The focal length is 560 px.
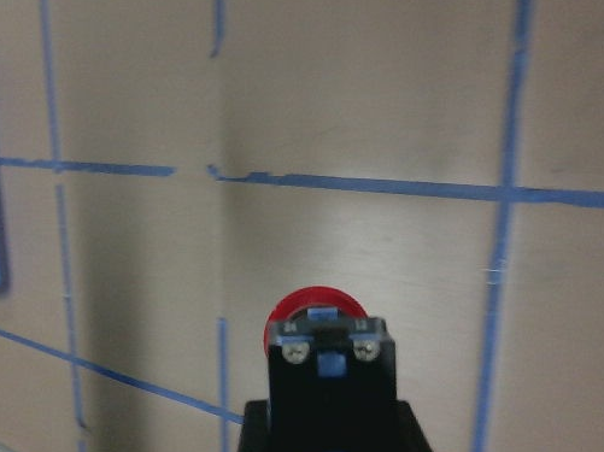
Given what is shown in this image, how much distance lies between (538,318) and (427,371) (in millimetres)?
95

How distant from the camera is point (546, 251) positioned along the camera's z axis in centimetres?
37.3

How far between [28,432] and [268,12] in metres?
0.67

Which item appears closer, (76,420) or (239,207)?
(239,207)

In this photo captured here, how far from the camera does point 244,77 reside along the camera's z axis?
1.550ft

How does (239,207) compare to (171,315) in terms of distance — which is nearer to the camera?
(239,207)

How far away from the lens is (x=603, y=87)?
1.112 ft

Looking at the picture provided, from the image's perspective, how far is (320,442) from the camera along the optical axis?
13.3 centimetres

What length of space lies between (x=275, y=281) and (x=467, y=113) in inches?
8.48

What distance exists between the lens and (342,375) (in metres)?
0.13

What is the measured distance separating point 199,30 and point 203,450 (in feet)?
1.38

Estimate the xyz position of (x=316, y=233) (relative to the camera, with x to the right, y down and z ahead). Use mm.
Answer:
(12, 6, 463)

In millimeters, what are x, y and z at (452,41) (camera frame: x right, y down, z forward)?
(100, -123, 379)

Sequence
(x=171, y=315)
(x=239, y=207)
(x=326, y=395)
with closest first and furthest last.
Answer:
(x=326, y=395) → (x=239, y=207) → (x=171, y=315)

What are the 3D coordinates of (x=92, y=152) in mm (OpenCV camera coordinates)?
(-224, -79, 594)

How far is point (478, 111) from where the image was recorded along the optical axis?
14.90 inches

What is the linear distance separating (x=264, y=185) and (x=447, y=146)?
16.1 centimetres

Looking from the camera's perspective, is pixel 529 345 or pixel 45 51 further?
pixel 45 51

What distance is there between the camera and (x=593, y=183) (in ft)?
1.15

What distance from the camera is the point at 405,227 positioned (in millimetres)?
421

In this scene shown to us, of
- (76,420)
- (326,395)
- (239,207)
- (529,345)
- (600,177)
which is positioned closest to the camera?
(326,395)

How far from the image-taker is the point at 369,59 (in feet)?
1.35

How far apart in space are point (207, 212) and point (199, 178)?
0.03 metres
